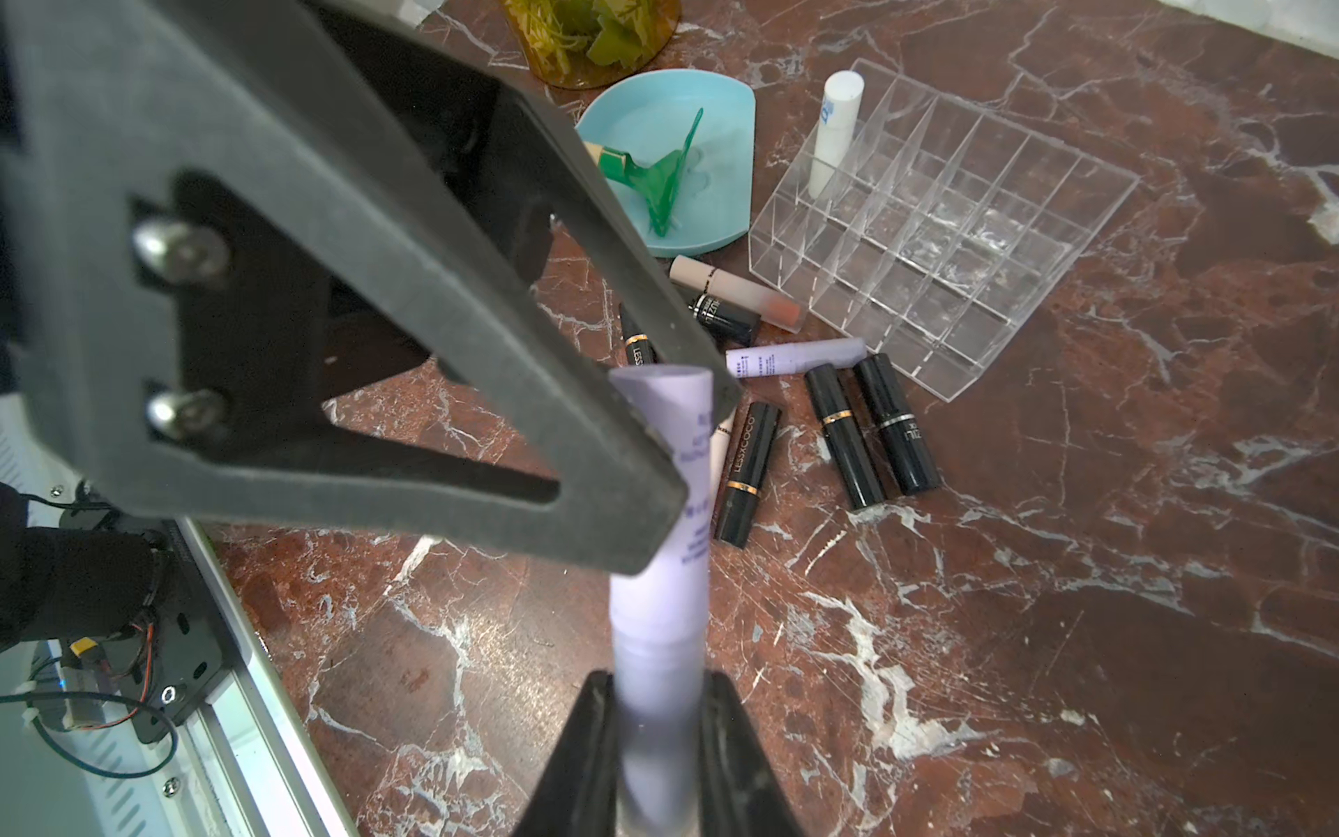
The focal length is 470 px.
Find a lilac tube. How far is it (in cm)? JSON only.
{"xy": [657, 602], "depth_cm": 7.5}
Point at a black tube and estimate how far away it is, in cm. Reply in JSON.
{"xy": [844, 437], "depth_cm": 25.9}
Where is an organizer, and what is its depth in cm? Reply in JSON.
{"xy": [904, 251], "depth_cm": 28.3}
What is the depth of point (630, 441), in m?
0.061
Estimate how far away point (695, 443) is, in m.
0.072
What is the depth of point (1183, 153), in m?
0.286
